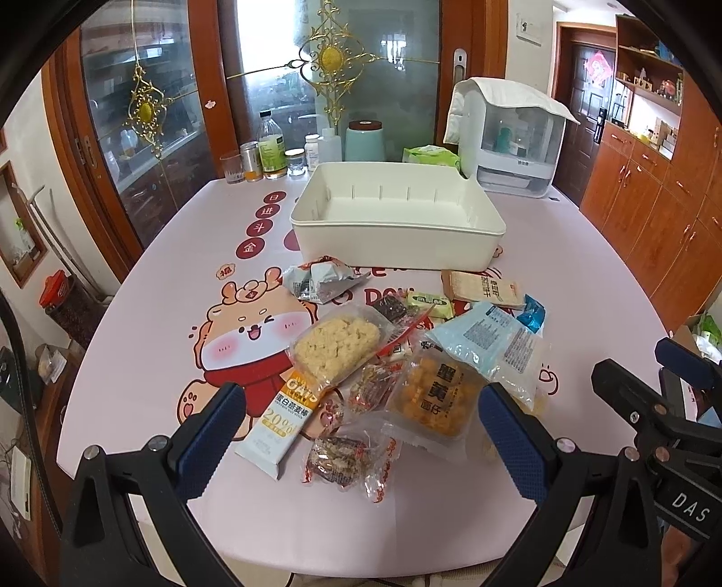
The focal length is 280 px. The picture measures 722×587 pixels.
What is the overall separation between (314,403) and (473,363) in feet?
0.53

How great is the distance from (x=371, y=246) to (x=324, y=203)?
0.22 m

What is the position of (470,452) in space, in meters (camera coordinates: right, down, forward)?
(0.116, 0.151, 0.244)

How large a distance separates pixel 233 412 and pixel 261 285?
0.34m

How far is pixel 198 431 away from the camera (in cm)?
7.1

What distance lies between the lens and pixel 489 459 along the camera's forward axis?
235 millimetres

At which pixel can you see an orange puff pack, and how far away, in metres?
(436, 398), 0.243 metres

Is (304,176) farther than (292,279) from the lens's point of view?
Yes

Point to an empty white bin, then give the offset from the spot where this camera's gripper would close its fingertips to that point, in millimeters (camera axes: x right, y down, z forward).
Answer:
(397, 226), offset (52, -141, 226)

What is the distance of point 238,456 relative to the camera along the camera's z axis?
244 millimetres

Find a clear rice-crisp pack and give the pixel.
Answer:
(336, 346)

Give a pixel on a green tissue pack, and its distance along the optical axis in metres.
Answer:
(431, 156), 0.619 metres

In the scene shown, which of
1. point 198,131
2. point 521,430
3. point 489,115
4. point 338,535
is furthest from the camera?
point 198,131

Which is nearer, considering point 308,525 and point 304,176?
point 308,525

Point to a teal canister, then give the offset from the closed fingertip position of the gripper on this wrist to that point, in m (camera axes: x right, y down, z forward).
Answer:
[364,140], offset (0.015, -0.449, 0.476)

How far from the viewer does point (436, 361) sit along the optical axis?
26.7 centimetres

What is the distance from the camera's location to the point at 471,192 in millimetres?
485

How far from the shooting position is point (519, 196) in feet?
2.02

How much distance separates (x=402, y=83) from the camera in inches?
22.84

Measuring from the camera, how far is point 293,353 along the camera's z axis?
283 mm

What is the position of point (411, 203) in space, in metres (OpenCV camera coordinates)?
(0.113, -0.220, 0.560)

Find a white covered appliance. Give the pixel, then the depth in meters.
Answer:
(510, 140), 0.513 meters

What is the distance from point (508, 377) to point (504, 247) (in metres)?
0.33
